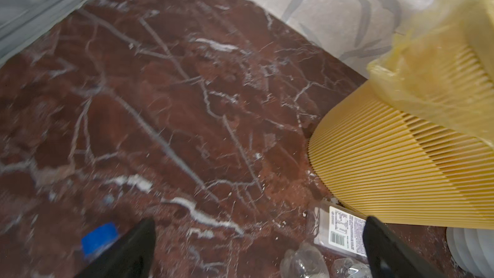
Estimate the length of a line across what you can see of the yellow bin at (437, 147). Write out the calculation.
Physical size ≈ 27.6 cm
Edges: (433, 3), (433, 225)
Apparent size = 225 − 3 = 222 px
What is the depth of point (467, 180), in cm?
22.4
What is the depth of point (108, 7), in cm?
36.8
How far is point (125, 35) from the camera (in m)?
0.360
